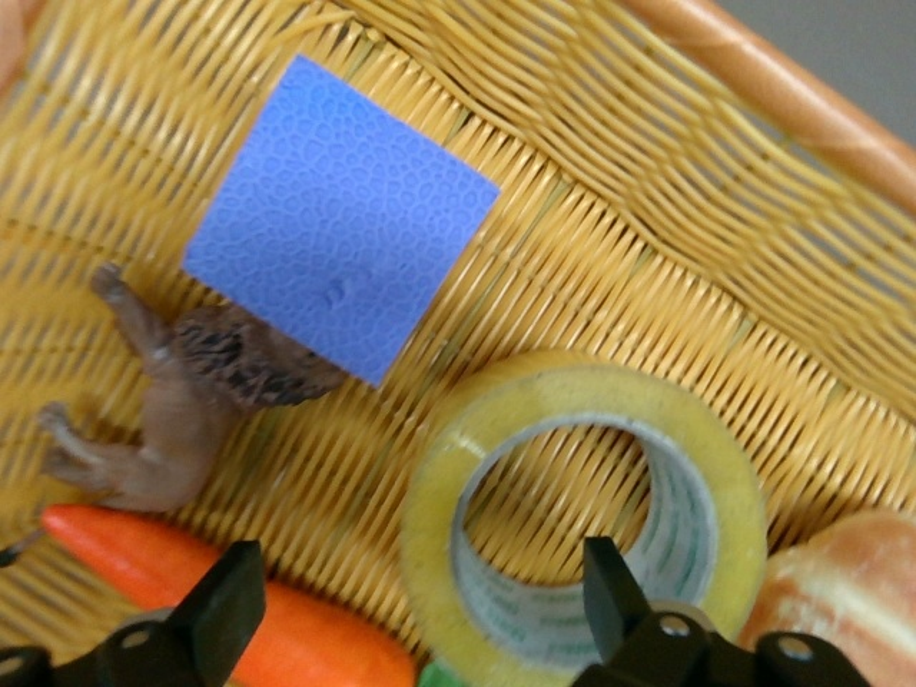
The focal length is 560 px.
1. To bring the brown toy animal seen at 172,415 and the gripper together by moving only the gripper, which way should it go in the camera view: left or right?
left
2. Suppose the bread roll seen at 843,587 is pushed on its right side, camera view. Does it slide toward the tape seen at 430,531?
yes
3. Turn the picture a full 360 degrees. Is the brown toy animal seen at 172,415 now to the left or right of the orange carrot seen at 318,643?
left
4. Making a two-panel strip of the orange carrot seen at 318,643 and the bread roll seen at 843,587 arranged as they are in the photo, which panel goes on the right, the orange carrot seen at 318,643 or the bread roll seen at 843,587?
the bread roll
